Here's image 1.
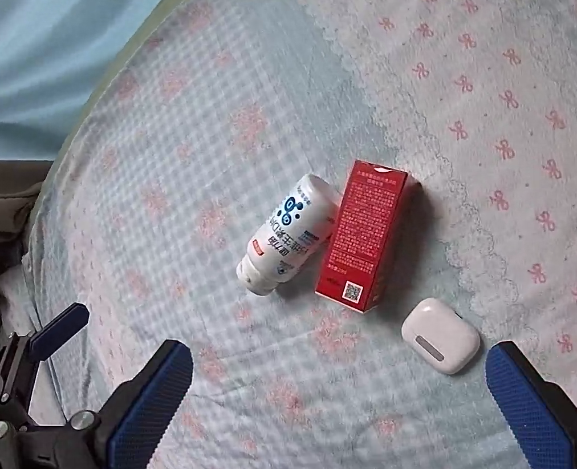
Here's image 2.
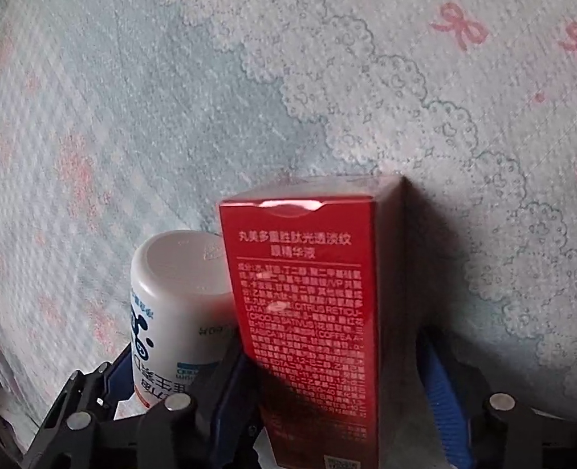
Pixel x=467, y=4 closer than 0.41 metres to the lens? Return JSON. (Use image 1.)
{"value": true}
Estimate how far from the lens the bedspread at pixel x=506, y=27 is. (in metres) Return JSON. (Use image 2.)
{"value_m": 0.07}
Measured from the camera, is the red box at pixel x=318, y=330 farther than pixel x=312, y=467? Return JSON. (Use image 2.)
{"value": false}
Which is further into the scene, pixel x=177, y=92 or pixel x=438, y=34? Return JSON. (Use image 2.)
{"value": "pixel x=177, y=92"}
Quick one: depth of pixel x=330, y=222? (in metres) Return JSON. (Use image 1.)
{"value_m": 0.26}
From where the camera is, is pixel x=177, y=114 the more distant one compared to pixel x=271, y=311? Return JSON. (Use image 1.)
{"value": true}
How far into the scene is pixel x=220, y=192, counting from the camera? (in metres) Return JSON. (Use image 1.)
{"value_m": 0.36}
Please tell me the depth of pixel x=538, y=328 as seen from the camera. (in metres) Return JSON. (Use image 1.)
{"value_m": 0.20}
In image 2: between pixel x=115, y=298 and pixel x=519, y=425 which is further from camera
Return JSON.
{"value": "pixel x=115, y=298"}
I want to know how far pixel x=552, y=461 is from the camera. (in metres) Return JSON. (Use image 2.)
{"value_m": 0.05}
